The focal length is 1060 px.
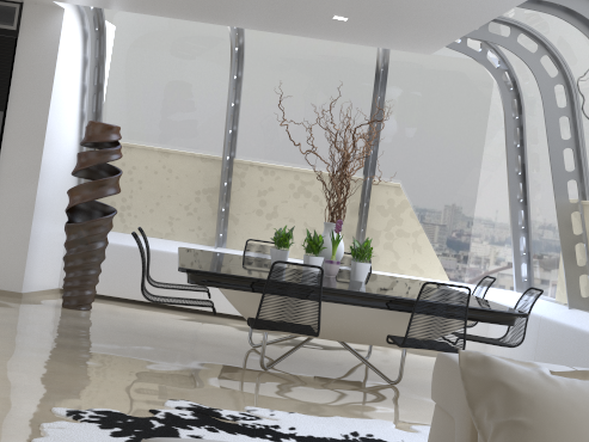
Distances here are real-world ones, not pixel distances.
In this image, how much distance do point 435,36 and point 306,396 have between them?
3.44 metres

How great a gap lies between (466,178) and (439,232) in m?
0.68

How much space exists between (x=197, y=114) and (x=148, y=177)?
2.97 feet

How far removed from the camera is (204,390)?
7.02m

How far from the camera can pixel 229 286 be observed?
7255 mm

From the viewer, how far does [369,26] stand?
9053 mm

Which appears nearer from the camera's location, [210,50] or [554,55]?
[554,55]

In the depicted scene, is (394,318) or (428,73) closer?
(394,318)

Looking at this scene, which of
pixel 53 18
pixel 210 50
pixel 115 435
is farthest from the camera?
pixel 210 50

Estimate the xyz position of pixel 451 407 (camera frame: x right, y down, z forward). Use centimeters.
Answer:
(48, 57, 320)

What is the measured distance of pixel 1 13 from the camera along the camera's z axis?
11.9m

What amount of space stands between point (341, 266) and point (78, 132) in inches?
130

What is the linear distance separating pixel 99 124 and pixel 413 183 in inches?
133

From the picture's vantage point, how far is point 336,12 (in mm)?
8671

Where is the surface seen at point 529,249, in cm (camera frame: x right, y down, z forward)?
(257, 31, 1141)

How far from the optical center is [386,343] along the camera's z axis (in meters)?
8.05

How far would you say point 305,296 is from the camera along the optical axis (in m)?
7.31

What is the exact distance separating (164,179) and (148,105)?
828 millimetres

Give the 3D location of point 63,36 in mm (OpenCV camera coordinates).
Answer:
(-2281, -1843, 10885)

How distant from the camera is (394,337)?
24.4ft

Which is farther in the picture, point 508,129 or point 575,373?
point 508,129

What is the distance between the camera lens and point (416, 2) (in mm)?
7799

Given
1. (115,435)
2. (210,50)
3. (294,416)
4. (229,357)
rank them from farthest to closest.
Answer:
(210,50) > (229,357) > (294,416) > (115,435)
